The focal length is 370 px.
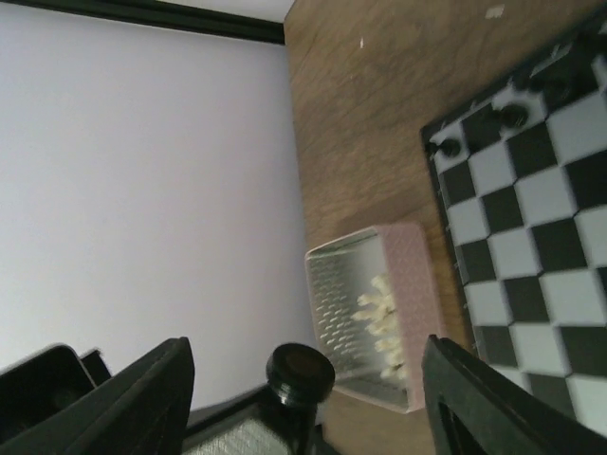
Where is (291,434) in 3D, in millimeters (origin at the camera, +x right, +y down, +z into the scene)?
(-3, 57, 100)

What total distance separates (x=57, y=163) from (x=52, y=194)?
48 mm

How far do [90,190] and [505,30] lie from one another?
1.834ft

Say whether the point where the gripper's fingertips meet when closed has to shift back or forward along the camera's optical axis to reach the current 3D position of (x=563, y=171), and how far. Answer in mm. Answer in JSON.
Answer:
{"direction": "forward", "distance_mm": 128}

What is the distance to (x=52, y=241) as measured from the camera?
53.0 cm

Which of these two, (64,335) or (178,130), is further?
(178,130)

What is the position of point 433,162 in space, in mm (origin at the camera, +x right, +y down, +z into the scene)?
(115, -56, 321)

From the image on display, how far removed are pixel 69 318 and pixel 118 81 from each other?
374mm

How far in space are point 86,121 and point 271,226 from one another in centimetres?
33.6

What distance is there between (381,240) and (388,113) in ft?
0.487

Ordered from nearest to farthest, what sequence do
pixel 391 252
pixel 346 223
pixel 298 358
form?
pixel 298 358 < pixel 391 252 < pixel 346 223

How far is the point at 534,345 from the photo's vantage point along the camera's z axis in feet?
0.814

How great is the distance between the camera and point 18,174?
0.524m

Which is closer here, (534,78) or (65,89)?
(534,78)

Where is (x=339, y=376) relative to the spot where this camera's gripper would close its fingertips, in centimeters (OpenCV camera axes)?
(4.6, 15.8, 37.9)

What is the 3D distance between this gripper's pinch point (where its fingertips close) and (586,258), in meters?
0.206

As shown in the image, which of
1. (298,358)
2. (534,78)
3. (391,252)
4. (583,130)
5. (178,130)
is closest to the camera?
(298,358)

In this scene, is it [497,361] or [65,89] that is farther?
[65,89]

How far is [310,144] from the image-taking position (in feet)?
1.877

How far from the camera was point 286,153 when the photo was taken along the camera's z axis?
2.271 feet

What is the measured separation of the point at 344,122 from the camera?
47.9 centimetres

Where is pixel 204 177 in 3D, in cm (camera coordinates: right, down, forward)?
(-16.5, -8.4, 62.7)

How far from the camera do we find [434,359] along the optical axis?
0.088 metres

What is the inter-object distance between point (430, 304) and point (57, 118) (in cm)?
58.0

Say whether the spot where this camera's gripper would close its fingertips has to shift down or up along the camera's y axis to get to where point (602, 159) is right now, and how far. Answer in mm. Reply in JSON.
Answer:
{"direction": "up", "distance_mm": 72}

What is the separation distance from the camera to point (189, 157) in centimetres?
62.1

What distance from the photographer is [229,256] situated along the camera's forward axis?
626 mm
